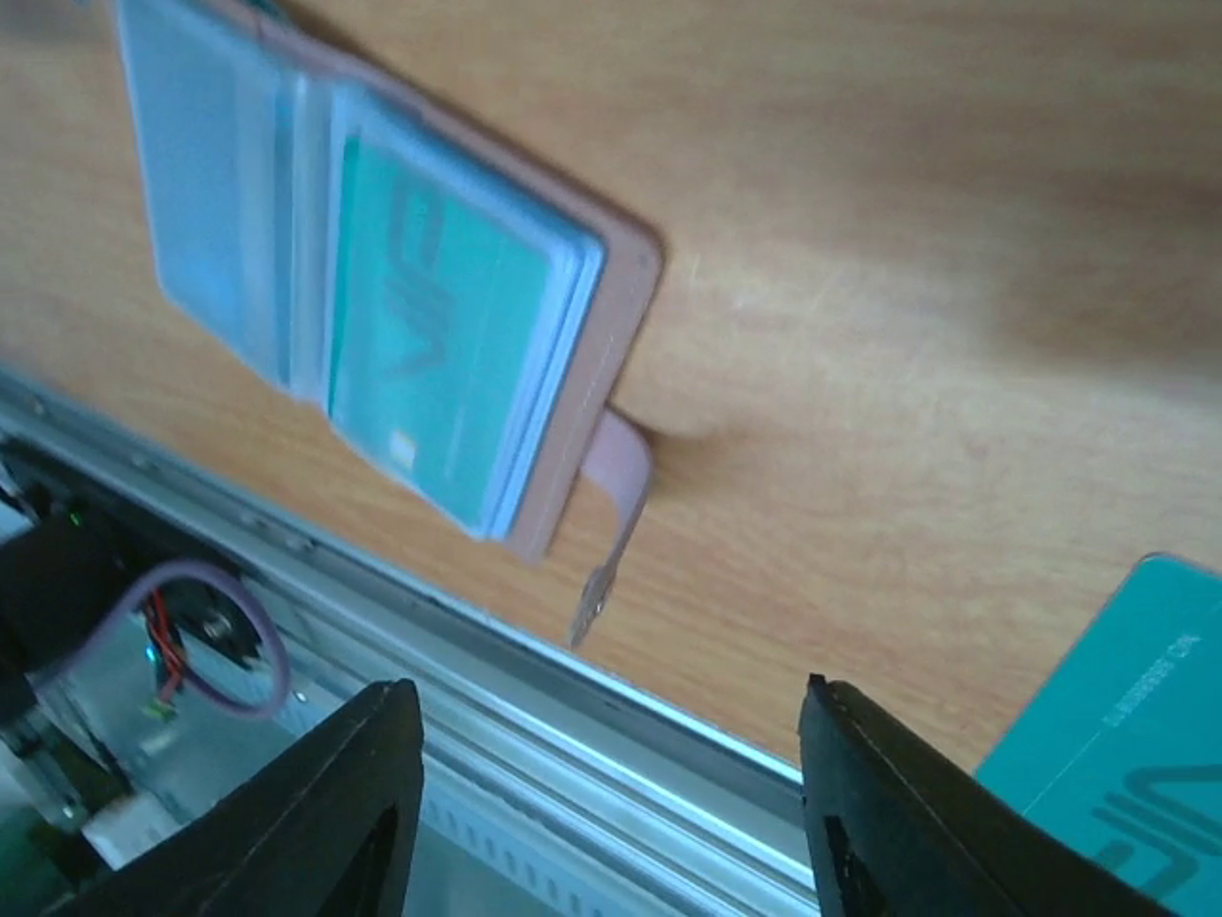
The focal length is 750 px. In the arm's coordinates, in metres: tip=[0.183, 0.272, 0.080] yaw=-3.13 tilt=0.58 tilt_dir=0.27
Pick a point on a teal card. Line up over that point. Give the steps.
Teal card: at (1110, 763)
Going straight down, the gripper lands at: (813, 450)
Gap right in the picture: about 0.067 m
Gap up in the picture: about -0.051 m
Picture right, in the arm's axes = (cos(yaw), sin(yaw)) = (cos(-3.13), sin(-3.13)) = (-1.000, -0.012)
Picture up, in the arm's axes = (-sin(yaw), cos(yaw)) = (0.012, -1.000)
Move = gap right * picture right + gap up * picture up = 0.067 * (-1.000, -0.012) + (-0.051) * (0.012, -1.000) = (-0.068, 0.050) m
New position = tip + move = (0.183, 0.272) + (-0.068, 0.050) = (0.115, 0.322) m
Length of the move = sqrt((-0.068)^2 + 0.050^2) = 0.084 m
Lined up before moving (within 0.02 m)? 0.084 >= 0.02, so no
